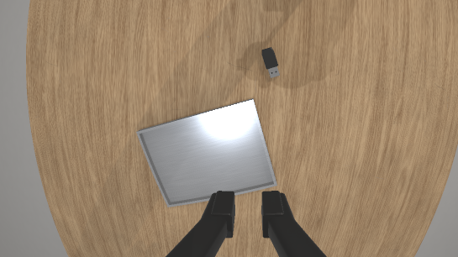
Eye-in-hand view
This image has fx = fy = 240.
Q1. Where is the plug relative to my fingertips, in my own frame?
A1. Right by 2.5 centimeters, up by 6.7 centimeters, forward by 19.4 centimeters.

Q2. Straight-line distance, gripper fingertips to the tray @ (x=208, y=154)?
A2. 21.5 centimeters.

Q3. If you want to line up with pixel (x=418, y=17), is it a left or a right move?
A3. Right.

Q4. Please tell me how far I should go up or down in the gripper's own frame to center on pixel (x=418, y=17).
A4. Up by 14.6 centimeters.

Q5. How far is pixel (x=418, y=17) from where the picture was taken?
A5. 28.2 centimeters.

